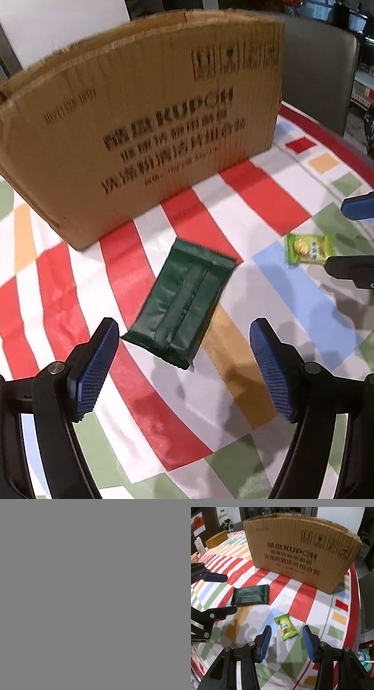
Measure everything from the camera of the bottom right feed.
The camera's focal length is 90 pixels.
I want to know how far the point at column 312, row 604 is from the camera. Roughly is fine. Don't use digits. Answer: seven inches
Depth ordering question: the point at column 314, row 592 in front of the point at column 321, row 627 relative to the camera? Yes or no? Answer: no
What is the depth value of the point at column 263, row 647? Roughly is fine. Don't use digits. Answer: three inches
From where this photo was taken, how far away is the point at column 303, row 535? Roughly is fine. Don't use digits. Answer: four inches
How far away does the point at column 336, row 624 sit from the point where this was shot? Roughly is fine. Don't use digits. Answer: six inches
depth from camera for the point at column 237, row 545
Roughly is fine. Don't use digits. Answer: fifteen inches
